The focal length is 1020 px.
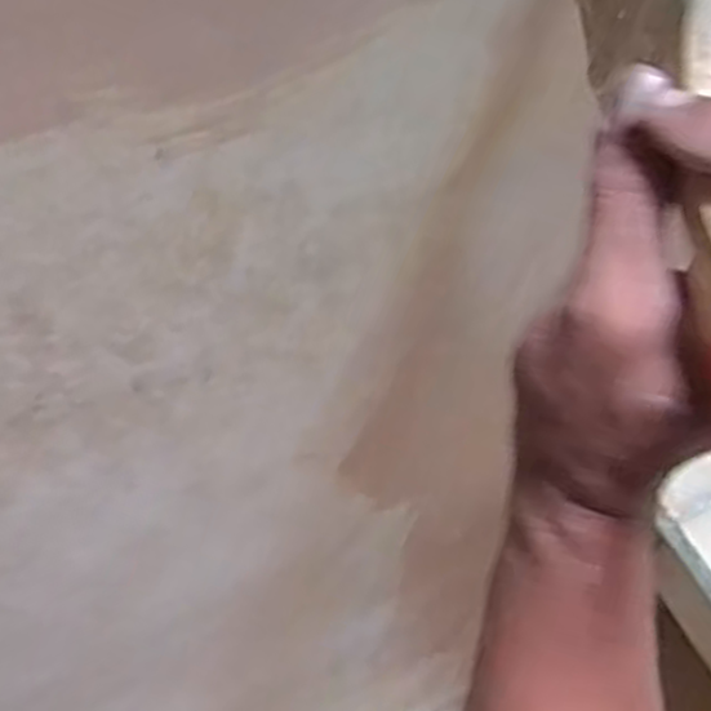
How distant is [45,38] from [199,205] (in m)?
0.10

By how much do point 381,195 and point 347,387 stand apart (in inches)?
5.19

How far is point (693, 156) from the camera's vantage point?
0.27 meters

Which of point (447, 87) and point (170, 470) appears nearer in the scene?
point (447, 87)

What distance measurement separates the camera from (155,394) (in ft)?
1.45

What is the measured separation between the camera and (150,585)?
59.8 cm

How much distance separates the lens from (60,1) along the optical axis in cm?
27.8

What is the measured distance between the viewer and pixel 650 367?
28.2cm

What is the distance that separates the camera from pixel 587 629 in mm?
326

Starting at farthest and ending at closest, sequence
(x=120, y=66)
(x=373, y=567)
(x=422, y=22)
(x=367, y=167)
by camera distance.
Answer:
(x=373, y=567)
(x=367, y=167)
(x=422, y=22)
(x=120, y=66)

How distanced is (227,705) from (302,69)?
66.1 centimetres

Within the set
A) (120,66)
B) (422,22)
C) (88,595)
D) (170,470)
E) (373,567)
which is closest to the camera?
(120,66)

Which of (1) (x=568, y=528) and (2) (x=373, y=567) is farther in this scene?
(2) (x=373, y=567)

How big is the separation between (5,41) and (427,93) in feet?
0.53

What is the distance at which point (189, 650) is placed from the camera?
0.73 metres

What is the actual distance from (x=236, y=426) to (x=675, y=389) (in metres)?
0.26

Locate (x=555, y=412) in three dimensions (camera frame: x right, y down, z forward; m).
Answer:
(0.058, 0.017, 0.301)

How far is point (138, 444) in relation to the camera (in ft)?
1.53

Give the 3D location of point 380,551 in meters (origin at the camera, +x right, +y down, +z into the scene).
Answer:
(0.018, 0.144, 0.748)

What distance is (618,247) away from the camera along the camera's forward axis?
282 mm

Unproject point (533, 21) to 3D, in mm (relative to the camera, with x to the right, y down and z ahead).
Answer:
(64, -121, 382)

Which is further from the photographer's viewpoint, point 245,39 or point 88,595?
point 88,595

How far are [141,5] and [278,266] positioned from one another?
0.475ft
